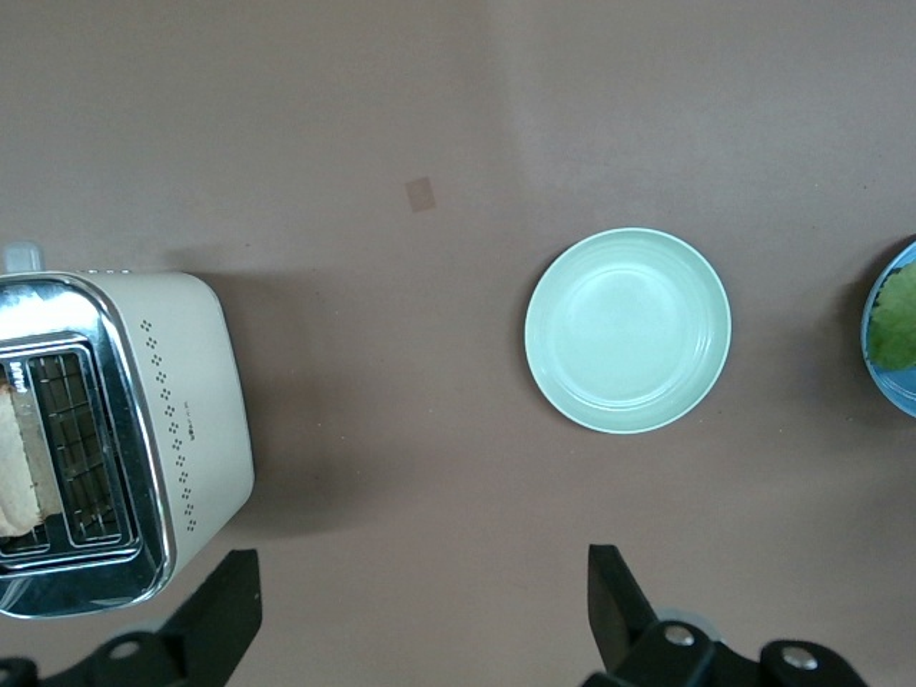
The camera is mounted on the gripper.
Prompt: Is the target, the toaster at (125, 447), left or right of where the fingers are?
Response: Left

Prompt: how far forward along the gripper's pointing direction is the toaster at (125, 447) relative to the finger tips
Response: 219 millimeters

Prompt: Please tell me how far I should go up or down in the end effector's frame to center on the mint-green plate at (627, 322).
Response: 55 millimeters up

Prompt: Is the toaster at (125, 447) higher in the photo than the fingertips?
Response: Yes

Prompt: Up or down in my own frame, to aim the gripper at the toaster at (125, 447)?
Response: Down

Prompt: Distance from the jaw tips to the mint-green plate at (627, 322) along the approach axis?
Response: 391 millimeters

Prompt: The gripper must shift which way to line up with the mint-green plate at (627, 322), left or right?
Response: Right

